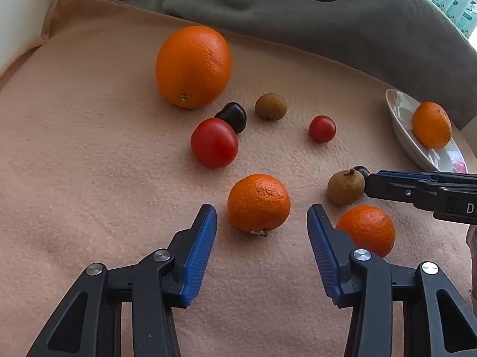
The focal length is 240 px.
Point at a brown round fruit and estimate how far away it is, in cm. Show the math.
Pixel: (270, 108)
Endpoints: (255, 106), (287, 106)
Size in pixels = 287 - 255 = 32 px
Physical size ≈ 2.9 cm
Depth = focal length * physical size / size in pixels = 240 * 2.9 / 32 = 21.8 cm
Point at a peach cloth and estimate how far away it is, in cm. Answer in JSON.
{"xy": [79, 168], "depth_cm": 11.8}
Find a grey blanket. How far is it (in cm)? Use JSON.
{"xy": [361, 28], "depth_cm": 27.3}
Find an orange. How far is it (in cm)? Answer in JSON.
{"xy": [193, 63], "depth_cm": 15.7}
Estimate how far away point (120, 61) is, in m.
0.194
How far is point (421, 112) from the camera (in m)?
0.284
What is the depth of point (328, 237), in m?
0.088
